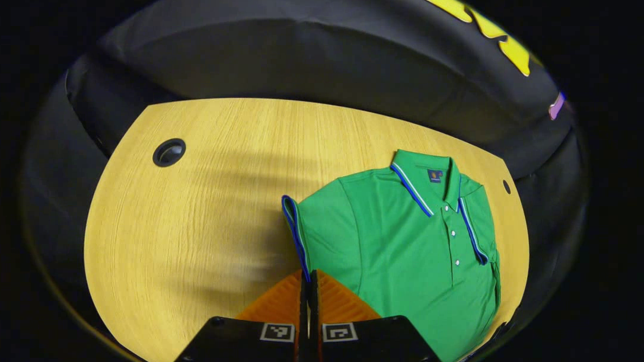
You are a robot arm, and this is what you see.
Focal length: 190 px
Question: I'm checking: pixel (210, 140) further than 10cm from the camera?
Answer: Yep.

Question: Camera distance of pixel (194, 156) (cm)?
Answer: 20.9cm from the camera.

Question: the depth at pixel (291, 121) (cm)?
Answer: That's 28.1cm.

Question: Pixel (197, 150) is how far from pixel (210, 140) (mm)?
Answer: They're about 26mm apart.

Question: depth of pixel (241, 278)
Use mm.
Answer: 148mm, roughly.

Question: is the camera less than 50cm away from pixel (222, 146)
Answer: Yep.

